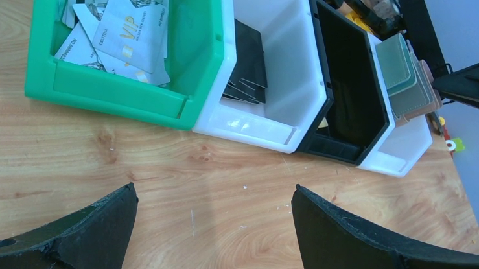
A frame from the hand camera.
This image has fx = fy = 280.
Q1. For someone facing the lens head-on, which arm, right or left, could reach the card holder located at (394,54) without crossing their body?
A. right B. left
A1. B.

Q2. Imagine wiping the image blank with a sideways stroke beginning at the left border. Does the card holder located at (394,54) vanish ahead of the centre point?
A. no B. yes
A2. A.

